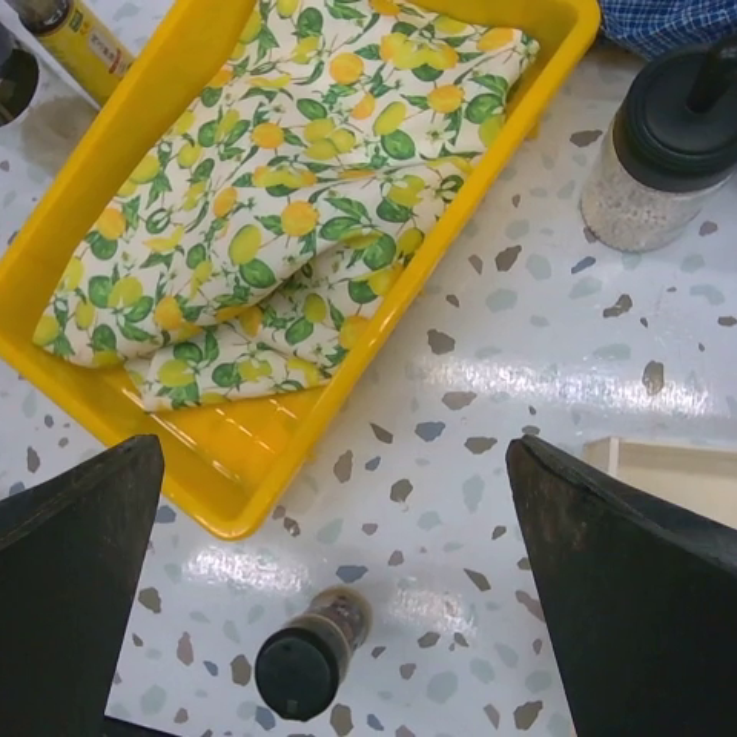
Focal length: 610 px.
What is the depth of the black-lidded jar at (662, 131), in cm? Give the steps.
True size ≈ 5.9 cm
Endpoints: (623, 101), (725, 180)
Size in the image = sqrt((725 - 623)^2 + (180 - 101)^2) = 129 px
Distance from the camera = focal length * true size / size in the image = 610 * 5.9 / 129 = 27.9 cm
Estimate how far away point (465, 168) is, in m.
0.37
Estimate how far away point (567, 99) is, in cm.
39.1
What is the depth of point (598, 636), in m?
0.10
